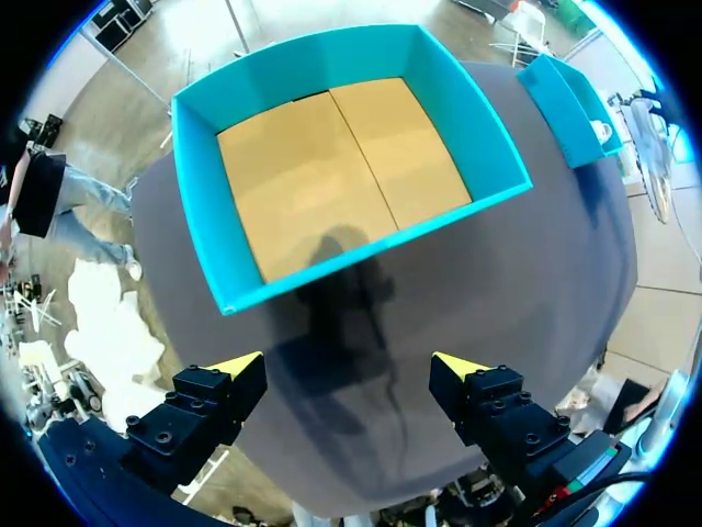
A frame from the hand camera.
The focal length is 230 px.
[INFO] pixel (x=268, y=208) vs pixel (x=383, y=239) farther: Pixel (x=268, y=208).
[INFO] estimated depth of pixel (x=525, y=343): 364 millimeters.
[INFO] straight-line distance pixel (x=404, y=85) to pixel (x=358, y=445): 684 millimeters.
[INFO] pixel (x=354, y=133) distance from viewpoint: 322 millimeters.
